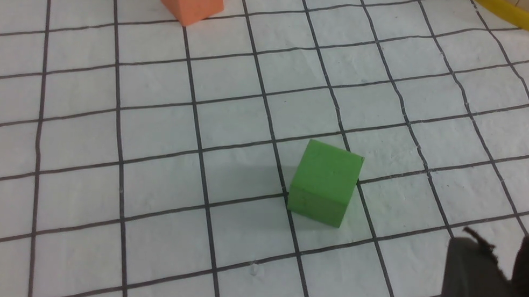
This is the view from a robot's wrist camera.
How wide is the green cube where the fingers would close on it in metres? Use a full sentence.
Edge to edge, the green cube spans 0.035 m.
